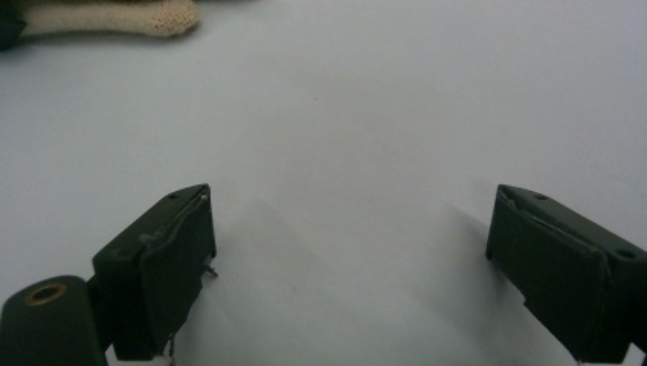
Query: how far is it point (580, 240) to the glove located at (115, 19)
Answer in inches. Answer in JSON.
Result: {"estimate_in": 6.9}
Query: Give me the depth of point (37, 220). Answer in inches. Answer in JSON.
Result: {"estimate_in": 4.2}
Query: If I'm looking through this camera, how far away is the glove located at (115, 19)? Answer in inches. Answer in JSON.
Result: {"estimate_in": 5.5}
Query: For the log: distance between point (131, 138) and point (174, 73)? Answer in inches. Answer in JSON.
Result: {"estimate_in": 1.3}
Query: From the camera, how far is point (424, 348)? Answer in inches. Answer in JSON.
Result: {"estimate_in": 3.6}
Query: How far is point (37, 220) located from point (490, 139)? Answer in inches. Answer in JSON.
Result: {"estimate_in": 6.3}
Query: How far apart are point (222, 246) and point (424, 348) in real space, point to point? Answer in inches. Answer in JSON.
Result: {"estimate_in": 2.6}
